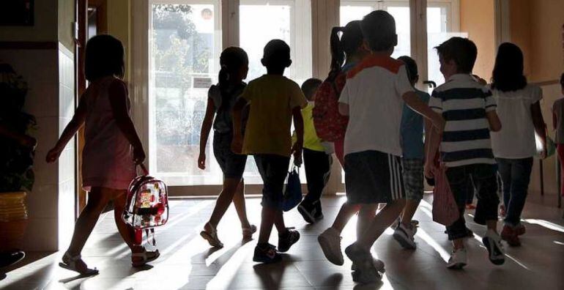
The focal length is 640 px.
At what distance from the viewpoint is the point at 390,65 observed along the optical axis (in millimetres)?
2895

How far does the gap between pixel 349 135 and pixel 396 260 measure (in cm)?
85

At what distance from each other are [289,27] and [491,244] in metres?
4.69

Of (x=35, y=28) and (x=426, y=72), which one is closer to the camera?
(x=35, y=28)

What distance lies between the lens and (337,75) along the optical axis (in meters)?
3.22

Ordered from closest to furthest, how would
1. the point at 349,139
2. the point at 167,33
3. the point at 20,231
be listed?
1. the point at 349,139
2. the point at 20,231
3. the point at 167,33

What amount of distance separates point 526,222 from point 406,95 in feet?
8.04

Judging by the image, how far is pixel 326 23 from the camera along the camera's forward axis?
7.25 m

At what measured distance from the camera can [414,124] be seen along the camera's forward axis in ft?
12.7

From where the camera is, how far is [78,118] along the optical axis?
10.3 feet

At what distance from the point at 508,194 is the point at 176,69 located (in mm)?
4169

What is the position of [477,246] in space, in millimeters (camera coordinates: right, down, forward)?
(1147, 596, 3781)

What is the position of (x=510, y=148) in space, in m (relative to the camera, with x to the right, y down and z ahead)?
(1.39, 0.02, 3.91)

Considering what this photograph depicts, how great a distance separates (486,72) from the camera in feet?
25.0

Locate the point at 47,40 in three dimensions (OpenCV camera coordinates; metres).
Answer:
(-1.35, -0.60, 3.71)

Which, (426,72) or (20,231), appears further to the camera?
(426,72)

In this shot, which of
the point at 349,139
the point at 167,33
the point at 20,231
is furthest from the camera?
the point at 167,33

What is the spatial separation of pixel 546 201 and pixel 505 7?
2566mm

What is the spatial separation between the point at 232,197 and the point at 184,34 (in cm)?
371

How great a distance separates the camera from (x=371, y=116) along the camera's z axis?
2834 mm

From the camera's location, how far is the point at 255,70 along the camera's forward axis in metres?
7.28

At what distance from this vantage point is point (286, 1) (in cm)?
732

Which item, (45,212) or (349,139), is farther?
(45,212)
